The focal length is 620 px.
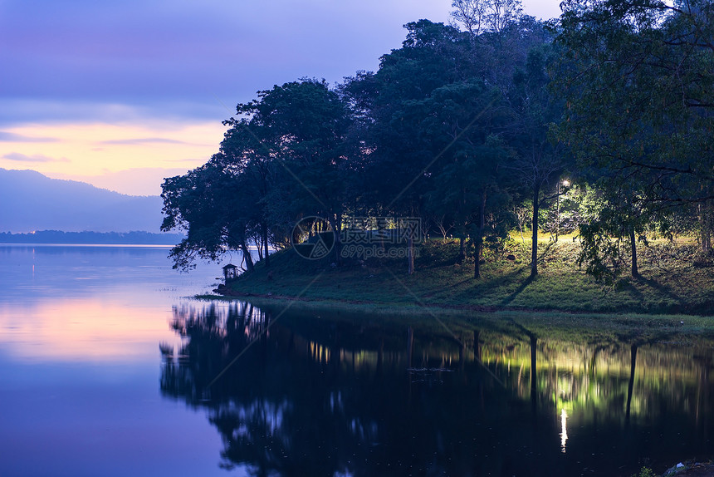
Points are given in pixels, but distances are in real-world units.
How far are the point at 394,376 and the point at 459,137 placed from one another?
29.1m

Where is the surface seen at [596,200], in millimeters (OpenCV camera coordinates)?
(16721, -2637, 43000)

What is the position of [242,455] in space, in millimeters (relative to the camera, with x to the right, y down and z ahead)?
(-2389, 4510, 12797)

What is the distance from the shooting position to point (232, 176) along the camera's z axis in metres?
59.8

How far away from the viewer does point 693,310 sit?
33.2 metres

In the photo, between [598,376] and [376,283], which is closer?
[598,376]

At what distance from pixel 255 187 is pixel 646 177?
4539cm

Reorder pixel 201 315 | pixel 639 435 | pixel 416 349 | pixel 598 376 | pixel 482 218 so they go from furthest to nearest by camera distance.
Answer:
pixel 482 218, pixel 201 315, pixel 416 349, pixel 598 376, pixel 639 435

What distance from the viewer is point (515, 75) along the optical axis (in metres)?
44.4

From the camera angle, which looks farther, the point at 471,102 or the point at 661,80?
the point at 471,102

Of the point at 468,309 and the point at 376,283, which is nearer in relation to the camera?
the point at 468,309

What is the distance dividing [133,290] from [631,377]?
161 feet

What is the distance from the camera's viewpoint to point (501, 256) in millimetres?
47969

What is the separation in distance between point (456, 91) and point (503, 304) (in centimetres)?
1586

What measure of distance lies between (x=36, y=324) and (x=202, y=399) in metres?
20.9

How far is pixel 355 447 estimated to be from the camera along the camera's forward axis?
1323 centimetres

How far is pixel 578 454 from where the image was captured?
12539mm

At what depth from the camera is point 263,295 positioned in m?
50.5

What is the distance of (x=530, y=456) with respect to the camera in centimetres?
1258

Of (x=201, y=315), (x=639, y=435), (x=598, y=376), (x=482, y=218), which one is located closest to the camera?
(x=639, y=435)

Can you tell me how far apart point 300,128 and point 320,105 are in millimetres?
2682

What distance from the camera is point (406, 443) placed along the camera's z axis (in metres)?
13.5

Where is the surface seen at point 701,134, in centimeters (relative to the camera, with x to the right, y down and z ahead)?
(918, -278, 1644)
